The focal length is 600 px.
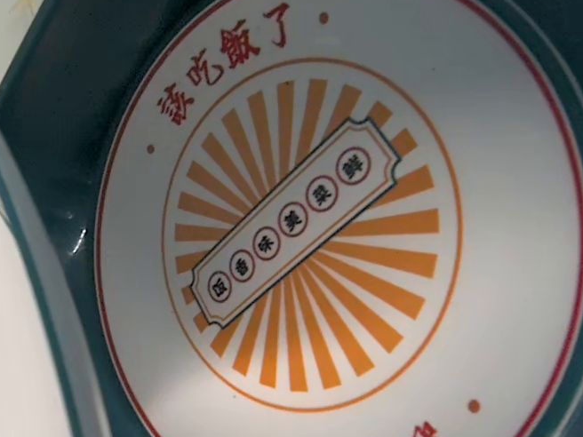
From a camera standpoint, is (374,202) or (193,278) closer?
(374,202)

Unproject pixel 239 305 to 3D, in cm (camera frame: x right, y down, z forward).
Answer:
(-2.0, 3.1, 22.2)

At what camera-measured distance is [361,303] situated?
201 millimetres

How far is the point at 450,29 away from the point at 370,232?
5.7 centimetres

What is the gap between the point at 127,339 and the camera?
0.24 meters

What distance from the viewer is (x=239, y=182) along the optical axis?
0.23 meters

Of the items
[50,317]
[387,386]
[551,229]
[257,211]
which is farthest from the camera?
[257,211]

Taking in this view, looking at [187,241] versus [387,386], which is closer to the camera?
[387,386]

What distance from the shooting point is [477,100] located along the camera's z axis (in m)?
0.18

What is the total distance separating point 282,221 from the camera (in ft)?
0.71

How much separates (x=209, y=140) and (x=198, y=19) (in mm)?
42

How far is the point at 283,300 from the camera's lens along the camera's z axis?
0.701 ft

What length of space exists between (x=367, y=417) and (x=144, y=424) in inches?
3.46

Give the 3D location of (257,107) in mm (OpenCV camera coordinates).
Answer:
(-14, -36, 224)

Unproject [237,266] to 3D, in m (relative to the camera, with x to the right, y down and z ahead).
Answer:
(-0.021, 0.017, 0.224)

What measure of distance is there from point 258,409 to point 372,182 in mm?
83

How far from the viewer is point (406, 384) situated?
0.631 ft

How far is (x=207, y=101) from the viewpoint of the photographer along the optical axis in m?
0.23

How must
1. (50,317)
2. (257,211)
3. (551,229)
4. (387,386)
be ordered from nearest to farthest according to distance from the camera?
(50,317), (551,229), (387,386), (257,211)

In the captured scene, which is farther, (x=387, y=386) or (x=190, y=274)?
(x=190, y=274)

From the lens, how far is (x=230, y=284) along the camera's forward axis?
0.738 ft

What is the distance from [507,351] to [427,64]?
7.7 cm
